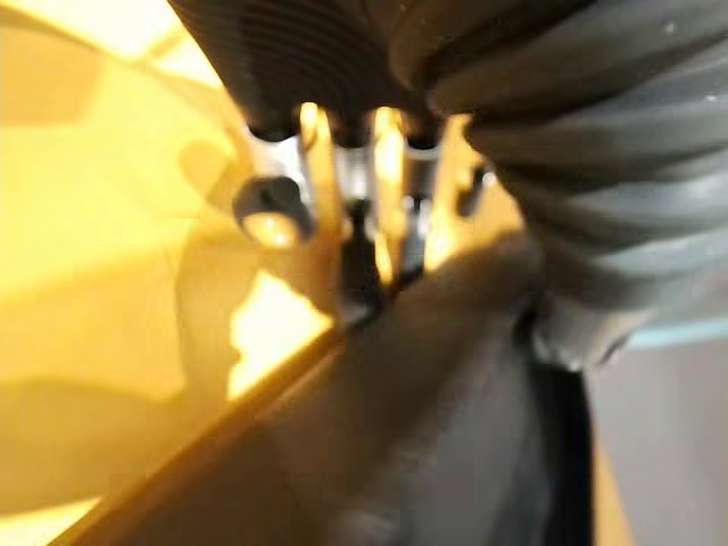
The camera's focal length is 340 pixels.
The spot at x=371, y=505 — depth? The camera is separated from the spot at x=371, y=505 by 71 millimeters.
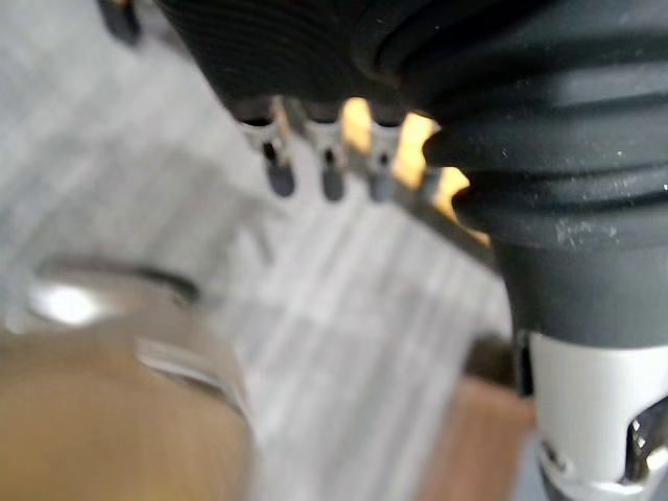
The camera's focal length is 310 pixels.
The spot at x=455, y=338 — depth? The camera is separated from the spot at x=455, y=338 by 721 millimeters.
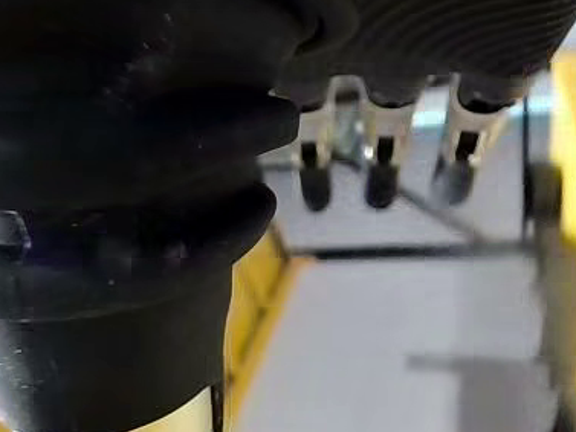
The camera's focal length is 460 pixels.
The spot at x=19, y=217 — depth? The camera is separated from the spot at x=19, y=217 by 58 millimeters.
